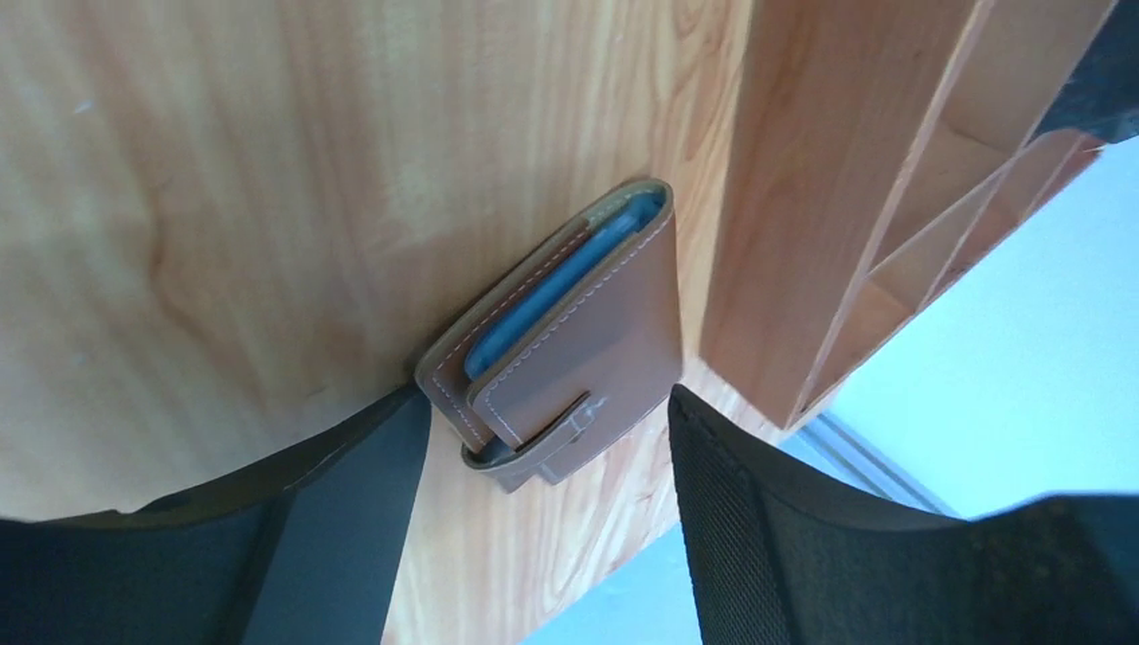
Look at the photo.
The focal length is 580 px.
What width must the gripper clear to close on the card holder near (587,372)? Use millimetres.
73 millimetres
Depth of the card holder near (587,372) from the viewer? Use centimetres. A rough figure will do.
15 centimetres
